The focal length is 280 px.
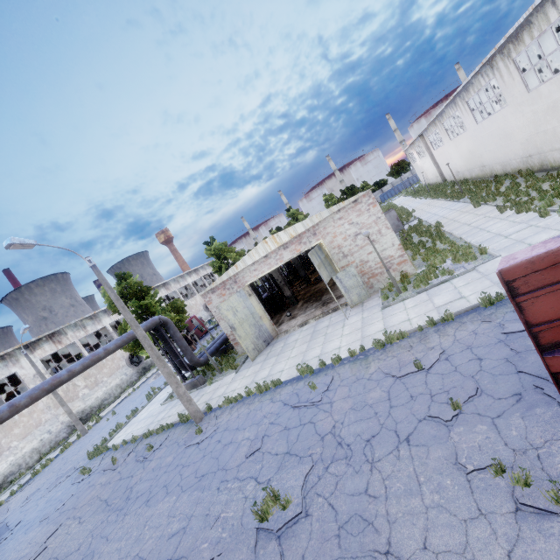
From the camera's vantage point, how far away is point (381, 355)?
958 centimetres

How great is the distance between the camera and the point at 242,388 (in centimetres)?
1378

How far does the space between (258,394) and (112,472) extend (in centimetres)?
837

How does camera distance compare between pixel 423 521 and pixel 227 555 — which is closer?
pixel 423 521

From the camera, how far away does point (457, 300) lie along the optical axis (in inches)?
395

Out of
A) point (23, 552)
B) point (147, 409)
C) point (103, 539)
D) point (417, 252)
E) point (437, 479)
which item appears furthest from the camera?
point (147, 409)

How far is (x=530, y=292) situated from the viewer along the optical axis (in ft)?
12.4

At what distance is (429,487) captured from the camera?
16.2 ft

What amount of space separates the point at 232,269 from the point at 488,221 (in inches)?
593

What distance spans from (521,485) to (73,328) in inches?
1521

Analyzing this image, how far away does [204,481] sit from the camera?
28.7 ft

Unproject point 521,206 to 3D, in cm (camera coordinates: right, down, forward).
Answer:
(1245, -381, 1441)

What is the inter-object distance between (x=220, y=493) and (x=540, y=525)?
23.3ft

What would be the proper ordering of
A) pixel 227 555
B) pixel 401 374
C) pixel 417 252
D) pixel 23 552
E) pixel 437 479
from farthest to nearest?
pixel 417 252
pixel 23 552
pixel 401 374
pixel 227 555
pixel 437 479

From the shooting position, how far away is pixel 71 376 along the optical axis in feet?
40.7

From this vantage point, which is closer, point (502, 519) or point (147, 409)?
point (502, 519)

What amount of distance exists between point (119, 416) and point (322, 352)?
2059cm

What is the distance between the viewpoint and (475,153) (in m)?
26.5

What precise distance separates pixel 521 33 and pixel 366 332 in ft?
56.5

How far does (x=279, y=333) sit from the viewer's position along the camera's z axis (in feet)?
60.5

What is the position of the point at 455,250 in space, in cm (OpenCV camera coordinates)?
(878, -147, 1401)

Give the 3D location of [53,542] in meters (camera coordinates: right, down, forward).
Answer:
(-8.57, 9.93, 10.61)

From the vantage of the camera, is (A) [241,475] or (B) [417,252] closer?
(A) [241,475]
